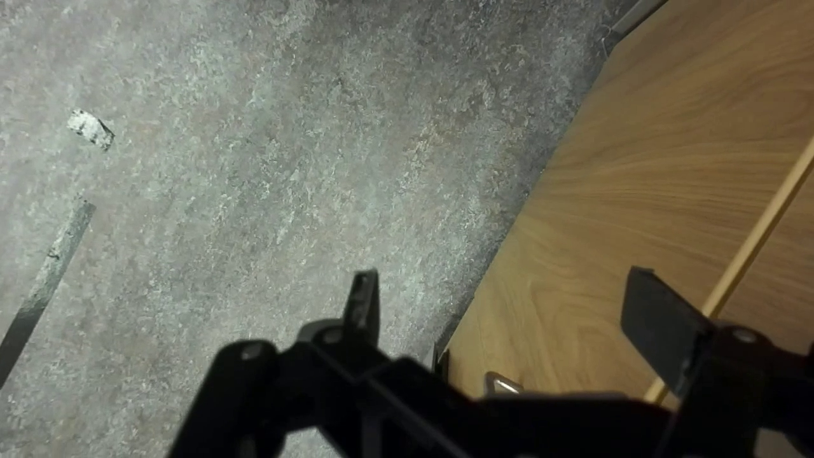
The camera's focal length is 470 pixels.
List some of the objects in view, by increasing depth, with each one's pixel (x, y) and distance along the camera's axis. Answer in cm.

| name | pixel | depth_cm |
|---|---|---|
| wooden cabinet | [691, 127] | 41.7 |
| white tape piece | [83, 123] | 93.2 |
| gray tape strip | [59, 256] | 96.2 |

